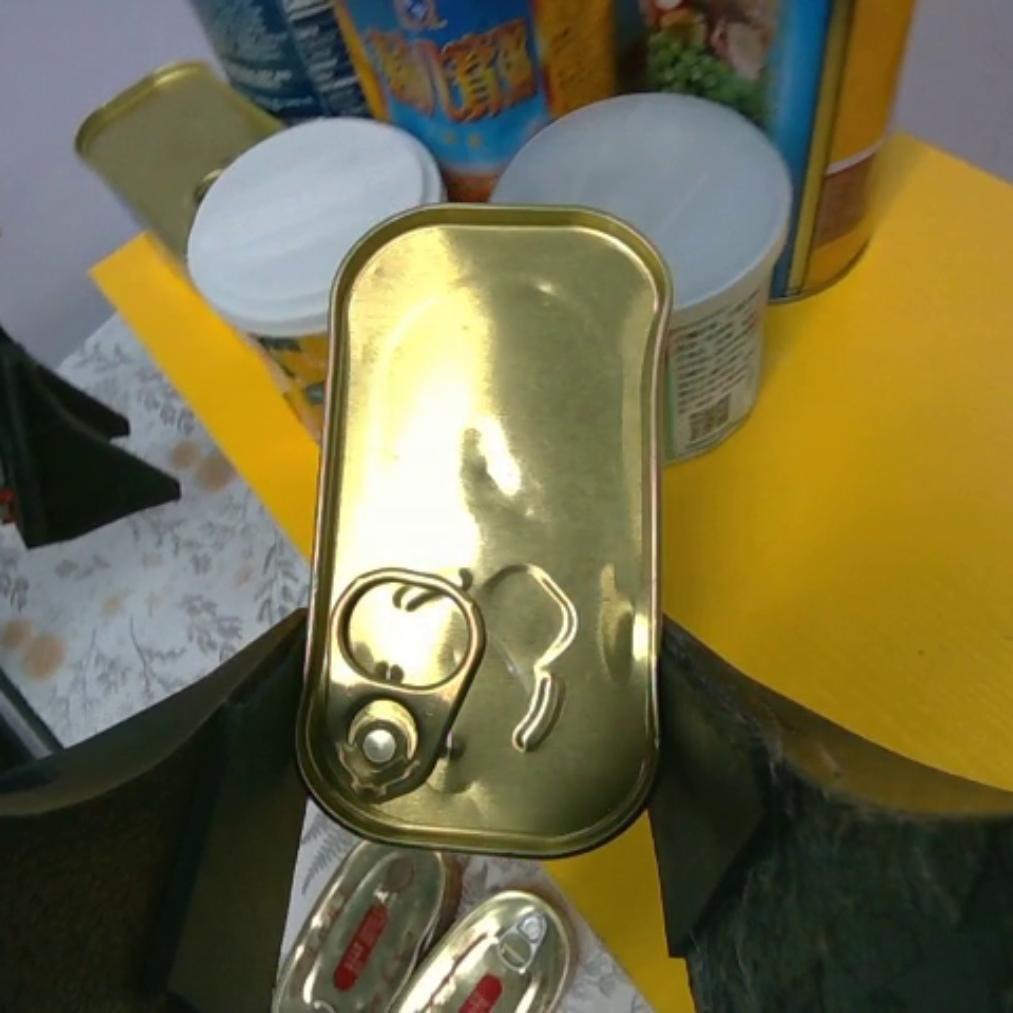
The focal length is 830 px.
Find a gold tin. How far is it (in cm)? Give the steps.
Location: (486, 528)
Opposite edges: (469, 850), (518, 208)
Apparent size = √((518 − 469)² + (850 − 208)²) = 644 px
True size ≈ 10.0 cm
Depth = focal length × true size ÷ apparent size = 830 × 10.0 ÷ 644 = 12.9 cm
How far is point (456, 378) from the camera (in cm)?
13.2
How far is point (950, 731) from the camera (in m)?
0.19
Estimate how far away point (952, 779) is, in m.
0.07
